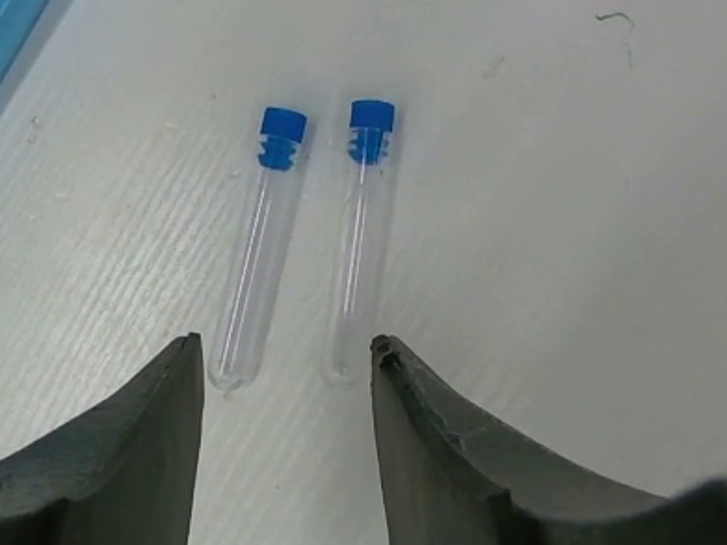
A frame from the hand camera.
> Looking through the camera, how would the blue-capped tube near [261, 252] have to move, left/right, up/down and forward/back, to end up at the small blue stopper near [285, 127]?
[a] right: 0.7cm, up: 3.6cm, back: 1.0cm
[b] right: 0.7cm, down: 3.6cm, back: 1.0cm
a
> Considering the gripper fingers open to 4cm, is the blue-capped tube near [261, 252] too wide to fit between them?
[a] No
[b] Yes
a
